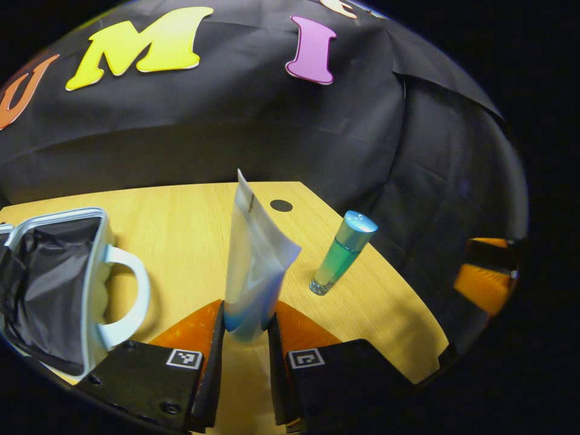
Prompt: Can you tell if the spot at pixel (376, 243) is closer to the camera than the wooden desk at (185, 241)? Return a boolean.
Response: false

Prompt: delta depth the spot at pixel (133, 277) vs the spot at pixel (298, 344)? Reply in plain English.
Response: The spot at pixel (133, 277) is farther from the camera than the spot at pixel (298, 344) by 105 millimetres.

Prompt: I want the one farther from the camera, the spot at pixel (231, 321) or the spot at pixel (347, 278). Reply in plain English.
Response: Checking the spot at pixel (231, 321) against the spot at pixel (347, 278), the farther from the camera turns out to be the spot at pixel (347, 278).

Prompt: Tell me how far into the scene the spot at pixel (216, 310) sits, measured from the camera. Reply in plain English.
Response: Seen from the camera, the spot at pixel (216, 310) lies at a depth of 111 millimetres.

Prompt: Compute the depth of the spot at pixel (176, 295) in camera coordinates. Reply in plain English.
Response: Judging by eye, the spot at pixel (176, 295) is 190 millimetres from the camera.

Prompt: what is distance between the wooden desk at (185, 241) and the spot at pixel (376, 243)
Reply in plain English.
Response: From the wooden desk at (185, 241) to the spot at pixel (376, 243) it is 740 millimetres.

